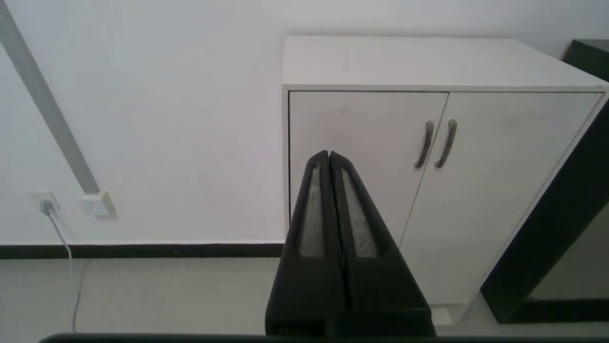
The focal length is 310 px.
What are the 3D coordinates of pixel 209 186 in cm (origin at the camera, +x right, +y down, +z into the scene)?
(-24.4, 2.9, 82.1)

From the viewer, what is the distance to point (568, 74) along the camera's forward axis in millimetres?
457

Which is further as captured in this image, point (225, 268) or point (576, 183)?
point (225, 268)

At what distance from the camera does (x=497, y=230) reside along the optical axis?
600 mm

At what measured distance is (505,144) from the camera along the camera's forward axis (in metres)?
0.477

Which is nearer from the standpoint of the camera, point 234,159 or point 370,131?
point 370,131

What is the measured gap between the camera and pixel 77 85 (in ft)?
2.102

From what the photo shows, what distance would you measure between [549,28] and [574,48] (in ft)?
0.212

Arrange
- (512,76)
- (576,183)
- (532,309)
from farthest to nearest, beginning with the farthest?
(532,309) → (576,183) → (512,76)

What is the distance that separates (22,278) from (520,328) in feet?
4.739

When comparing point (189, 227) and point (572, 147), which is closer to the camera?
point (572, 147)

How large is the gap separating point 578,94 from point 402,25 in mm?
310

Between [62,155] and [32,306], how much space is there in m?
0.474

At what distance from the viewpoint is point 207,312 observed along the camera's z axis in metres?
0.869

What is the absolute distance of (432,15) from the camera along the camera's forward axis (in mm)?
591

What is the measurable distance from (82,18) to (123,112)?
0.188 meters

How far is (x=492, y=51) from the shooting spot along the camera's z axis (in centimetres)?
54.0

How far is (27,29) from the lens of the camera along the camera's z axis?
575mm

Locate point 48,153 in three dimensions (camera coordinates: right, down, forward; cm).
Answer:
(-60.6, -5.0, 74.0)

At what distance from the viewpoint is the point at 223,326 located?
0.845 meters

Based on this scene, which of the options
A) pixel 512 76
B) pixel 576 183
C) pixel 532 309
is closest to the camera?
pixel 512 76

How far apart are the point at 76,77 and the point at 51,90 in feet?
0.214

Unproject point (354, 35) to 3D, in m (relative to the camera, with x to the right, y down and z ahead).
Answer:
(0.101, -0.270, 0.604)
